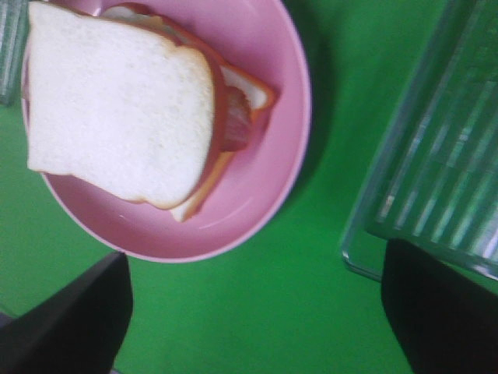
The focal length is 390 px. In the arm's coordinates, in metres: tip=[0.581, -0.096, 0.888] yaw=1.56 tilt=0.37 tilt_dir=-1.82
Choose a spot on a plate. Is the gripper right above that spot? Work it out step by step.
Plate: at (253, 33)
Where the gripper would land: (321, 165)
Gap right in the image ≈ -0.047 m
Gap up in the image ≈ 0.080 m
Image right, in the arm's axes = (cos(yaw), sin(yaw)) = (cos(1.56), sin(1.56)) = (0.011, 1.000)
Image up, in the arm's axes = (-sin(yaw), cos(yaw)) = (-1.000, 0.011)
Move = gap right · image right + gap up · image up = -0.047 · (0.011, 1.000) + 0.080 · (-1.000, 0.011) = (-0.081, -0.046) m
New position = tip + move = (0.581, -0.096) + (-0.081, -0.046) = (0.500, -0.142) m
Length of the move = √((-0.081)² + (-0.046)²) = 0.093 m
Lined up (within 0.02 m)? 0.093 ≥ 0.02, so no
